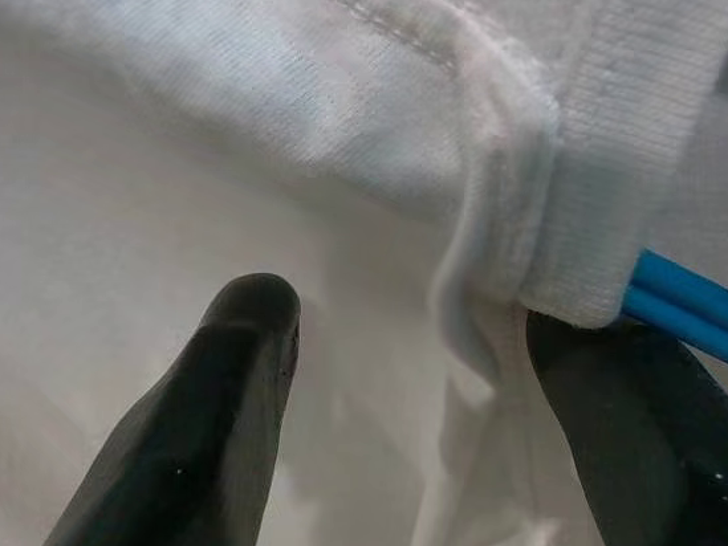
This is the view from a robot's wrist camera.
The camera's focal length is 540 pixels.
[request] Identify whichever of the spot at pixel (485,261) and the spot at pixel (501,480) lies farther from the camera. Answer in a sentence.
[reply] The spot at pixel (501,480) is farther.
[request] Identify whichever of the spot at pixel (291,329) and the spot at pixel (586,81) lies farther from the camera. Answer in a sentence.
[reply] The spot at pixel (291,329) is farther.
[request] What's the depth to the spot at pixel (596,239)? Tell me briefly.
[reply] Roughly 67 mm.
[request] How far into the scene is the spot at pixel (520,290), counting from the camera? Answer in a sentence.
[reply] Its depth is about 72 mm.
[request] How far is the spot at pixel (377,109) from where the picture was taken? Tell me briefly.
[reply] 73 mm or so.
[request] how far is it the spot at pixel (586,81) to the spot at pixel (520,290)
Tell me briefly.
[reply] Straight line: 27 mm.
